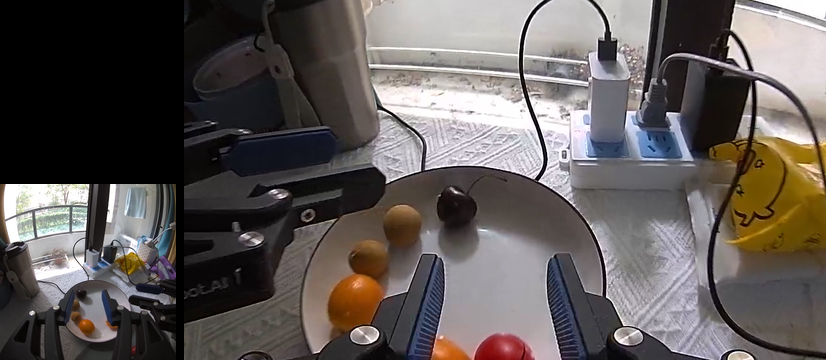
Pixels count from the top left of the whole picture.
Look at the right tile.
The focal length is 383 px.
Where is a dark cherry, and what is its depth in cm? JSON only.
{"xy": [455, 205], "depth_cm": 25.0}
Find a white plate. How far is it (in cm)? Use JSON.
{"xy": [586, 242], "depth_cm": 21.7}
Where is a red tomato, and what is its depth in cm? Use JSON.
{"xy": [504, 358], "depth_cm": 16.2}
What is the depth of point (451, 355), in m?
0.16
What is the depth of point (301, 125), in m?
0.30
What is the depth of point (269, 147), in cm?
15.5
